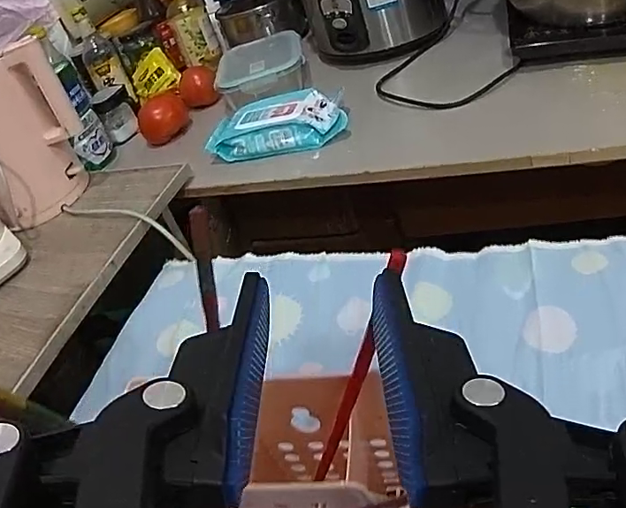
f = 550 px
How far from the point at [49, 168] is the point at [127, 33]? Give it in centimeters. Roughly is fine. About 42cm.
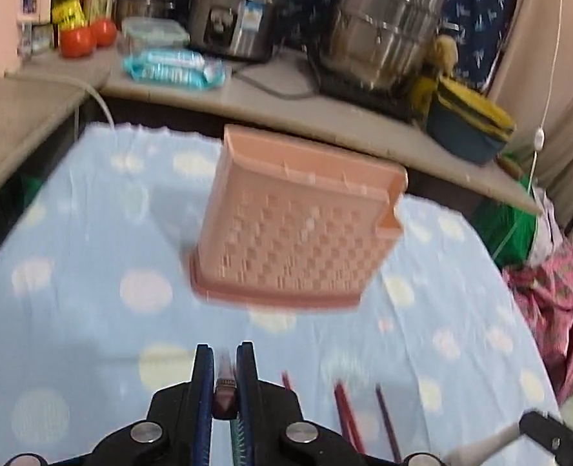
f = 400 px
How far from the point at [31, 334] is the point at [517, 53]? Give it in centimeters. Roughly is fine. About 142cm.
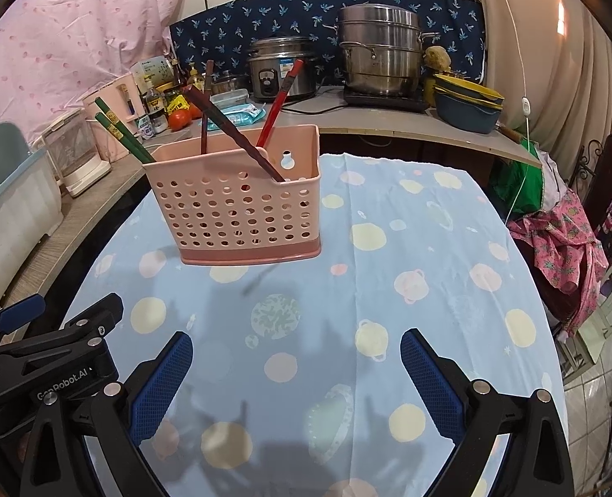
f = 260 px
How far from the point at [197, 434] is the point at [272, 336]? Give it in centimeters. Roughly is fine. About 12cm.
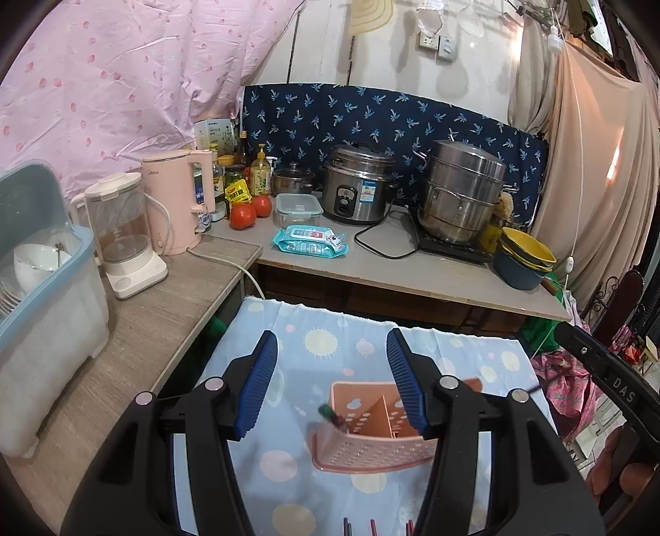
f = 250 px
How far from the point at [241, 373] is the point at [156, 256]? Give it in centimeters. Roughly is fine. About 54cm.
